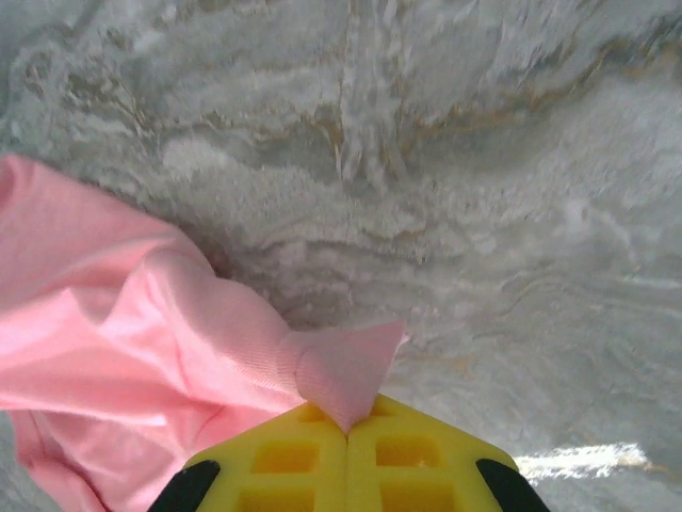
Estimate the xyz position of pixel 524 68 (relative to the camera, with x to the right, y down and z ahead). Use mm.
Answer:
(94, -96, 212)

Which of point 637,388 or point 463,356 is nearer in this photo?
point 637,388

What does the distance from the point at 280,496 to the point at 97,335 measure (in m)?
0.231

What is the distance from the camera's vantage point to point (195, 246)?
0.309 meters

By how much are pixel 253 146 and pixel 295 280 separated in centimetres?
10.0

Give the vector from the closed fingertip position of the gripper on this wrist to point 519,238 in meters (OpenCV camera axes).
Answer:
(0.091, -0.045, 0.123)

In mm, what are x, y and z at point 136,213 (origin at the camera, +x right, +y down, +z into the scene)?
(-174, -36, 350)

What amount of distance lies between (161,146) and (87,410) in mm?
203

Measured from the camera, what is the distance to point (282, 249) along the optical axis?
0.937ft

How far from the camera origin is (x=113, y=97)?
0.366 meters

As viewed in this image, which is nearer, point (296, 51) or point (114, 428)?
point (296, 51)

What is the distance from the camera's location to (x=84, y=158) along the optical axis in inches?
15.28

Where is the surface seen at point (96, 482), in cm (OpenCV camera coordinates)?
(-21.5, 19.7, 35.9)

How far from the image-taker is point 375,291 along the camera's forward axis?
0.255 m

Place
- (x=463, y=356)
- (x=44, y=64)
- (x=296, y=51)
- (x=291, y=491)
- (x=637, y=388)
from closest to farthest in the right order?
(x=291, y=491) → (x=637, y=388) → (x=463, y=356) → (x=296, y=51) → (x=44, y=64)

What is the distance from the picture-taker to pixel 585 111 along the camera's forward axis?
0.200 metres

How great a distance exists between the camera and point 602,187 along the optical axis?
198 mm

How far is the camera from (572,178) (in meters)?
0.204

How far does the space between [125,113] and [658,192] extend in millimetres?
387

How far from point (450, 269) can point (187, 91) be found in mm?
245

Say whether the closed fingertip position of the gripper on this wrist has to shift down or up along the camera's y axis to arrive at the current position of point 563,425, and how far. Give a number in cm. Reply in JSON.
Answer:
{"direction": "down", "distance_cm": 5.0}

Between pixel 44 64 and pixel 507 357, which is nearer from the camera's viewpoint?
pixel 507 357

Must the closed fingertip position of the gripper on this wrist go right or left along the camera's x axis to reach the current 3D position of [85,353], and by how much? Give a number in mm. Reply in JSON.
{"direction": "left", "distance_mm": 159}

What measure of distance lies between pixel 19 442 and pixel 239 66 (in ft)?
1.323

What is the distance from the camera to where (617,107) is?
0.194m

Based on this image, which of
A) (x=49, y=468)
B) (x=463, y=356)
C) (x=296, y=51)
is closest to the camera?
(x=463, y=356)

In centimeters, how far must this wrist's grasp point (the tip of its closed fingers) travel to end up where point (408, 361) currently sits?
16.0
